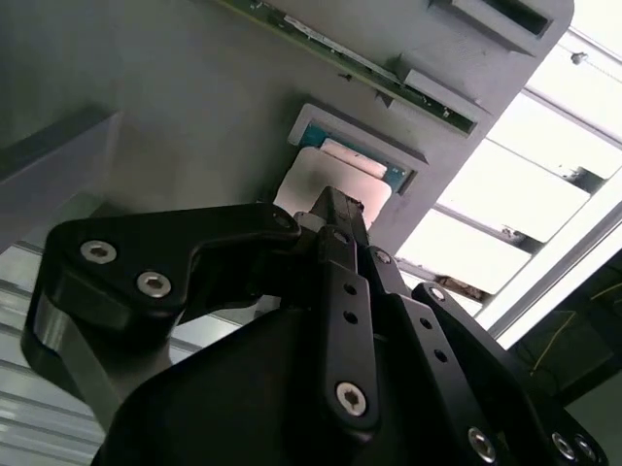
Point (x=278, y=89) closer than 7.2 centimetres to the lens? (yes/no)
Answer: no
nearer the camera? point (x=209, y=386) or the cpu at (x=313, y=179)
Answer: point (x=209, y=386)
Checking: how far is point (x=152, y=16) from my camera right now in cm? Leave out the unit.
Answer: 14.2
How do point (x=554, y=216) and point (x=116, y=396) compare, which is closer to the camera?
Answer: point (x=116, y=396)
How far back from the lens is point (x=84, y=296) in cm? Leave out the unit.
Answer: 6.8
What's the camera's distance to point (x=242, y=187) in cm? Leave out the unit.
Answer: 17.9
